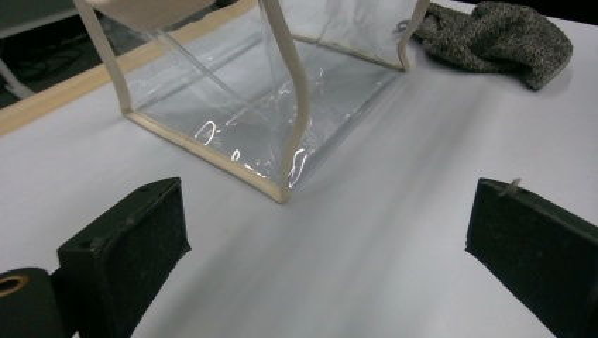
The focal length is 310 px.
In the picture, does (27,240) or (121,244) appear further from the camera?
(27,240)

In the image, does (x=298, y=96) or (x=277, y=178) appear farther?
(x=277, y=178)

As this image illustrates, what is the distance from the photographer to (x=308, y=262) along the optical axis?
0.21m

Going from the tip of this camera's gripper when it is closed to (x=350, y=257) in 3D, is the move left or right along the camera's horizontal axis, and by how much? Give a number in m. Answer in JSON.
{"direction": "right", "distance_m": 0.026}

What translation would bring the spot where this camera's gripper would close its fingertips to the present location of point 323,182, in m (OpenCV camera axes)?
(0.011, 0.003, 0.143)

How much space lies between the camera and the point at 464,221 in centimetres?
22.9

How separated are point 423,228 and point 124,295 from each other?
20.8 cm

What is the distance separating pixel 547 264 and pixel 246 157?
0.24 meters

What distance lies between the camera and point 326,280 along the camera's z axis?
7.89 inches

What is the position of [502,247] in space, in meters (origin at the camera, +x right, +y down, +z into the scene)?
(0.048, 0.018, 0.071)

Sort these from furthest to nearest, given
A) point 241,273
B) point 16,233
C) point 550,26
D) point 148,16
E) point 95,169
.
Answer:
point 550,26, point 95,169, point 16,233, point 241,273, point 148,16

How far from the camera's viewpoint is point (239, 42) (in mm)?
421

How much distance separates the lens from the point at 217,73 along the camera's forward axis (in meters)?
0.37

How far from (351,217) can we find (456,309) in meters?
0.09

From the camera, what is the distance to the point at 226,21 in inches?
18.35

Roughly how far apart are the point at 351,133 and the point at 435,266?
14.2cm

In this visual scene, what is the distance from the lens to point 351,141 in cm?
28.9

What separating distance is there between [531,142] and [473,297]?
178 mm

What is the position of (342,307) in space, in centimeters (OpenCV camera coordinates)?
(2.6, 8.6, 18.9)

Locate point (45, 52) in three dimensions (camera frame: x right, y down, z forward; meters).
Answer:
(-1.571, -0.724, 1.883)

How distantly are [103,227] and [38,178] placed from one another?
0.889ft

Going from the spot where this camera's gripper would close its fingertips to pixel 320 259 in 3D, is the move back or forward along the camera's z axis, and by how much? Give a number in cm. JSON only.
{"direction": "forward", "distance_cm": 9.7}

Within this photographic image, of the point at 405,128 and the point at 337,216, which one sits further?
the point at 405,128

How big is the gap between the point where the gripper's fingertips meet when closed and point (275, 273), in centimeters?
11.3

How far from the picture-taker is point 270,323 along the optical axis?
183mm

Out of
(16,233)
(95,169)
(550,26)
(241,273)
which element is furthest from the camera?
(550,26)

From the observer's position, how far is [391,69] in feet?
1.23
